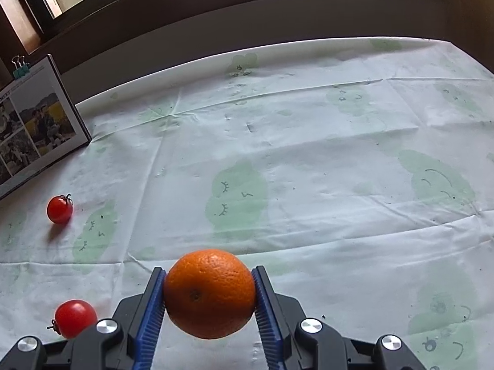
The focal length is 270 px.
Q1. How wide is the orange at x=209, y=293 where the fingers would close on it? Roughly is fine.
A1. I'd put it at 0.04 m.

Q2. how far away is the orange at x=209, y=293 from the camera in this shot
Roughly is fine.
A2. Maybe 0.10 m.

